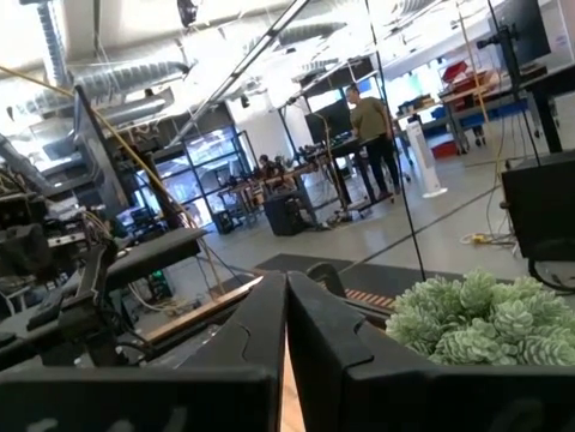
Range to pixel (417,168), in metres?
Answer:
approx. 4.81 meters
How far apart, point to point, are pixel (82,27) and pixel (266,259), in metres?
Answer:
approx. 3.05 meters
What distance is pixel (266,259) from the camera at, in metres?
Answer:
approx. 4.55 meters
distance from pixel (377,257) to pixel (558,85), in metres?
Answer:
approx. 1.72 meters
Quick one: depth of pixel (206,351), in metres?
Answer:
approx. 0.06 meters
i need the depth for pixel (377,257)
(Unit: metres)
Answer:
approx. 3.37 meters
